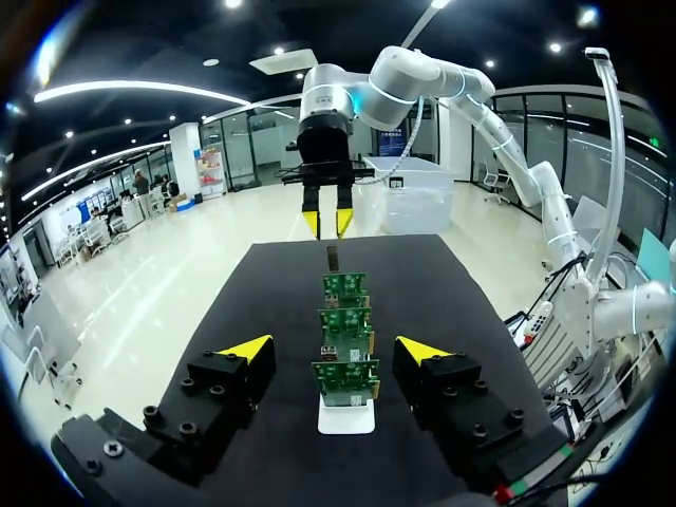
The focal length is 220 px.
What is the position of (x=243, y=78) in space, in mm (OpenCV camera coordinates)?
(-1894, -3496, 2987)

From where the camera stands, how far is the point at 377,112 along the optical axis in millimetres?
353

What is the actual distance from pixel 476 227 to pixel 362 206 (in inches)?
68.07

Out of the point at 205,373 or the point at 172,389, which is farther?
the point at 172,389

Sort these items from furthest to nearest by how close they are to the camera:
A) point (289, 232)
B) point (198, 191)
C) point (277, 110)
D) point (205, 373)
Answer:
point (198, 191)
point (277, 110)
point (289, 232)
point (205, 373)

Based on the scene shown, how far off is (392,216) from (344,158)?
2.242 metres

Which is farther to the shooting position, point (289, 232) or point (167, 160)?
point (167, 160)

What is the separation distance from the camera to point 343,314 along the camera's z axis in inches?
10.46

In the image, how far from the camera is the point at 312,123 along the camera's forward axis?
0.793 feet

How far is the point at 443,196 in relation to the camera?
7.716 feet

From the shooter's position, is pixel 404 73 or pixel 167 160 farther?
pixel 167 160

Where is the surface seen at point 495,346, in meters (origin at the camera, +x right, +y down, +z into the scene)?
(0.303, 0.175, 0.329)

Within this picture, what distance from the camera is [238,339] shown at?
40.1cm

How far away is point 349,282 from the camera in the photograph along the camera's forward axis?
0.328 metres

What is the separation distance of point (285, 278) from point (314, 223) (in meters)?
0.338

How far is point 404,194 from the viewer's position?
7.639 feet

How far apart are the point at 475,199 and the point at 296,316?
15.820 ft

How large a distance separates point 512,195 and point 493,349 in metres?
5.155

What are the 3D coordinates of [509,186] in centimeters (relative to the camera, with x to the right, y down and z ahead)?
(372.8, -156.1, 366.6)

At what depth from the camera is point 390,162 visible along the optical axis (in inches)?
113.07

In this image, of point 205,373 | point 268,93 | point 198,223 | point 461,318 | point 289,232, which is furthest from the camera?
point 268,93

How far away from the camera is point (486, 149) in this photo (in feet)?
13.113

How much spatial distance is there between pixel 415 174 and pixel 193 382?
2.542 meters
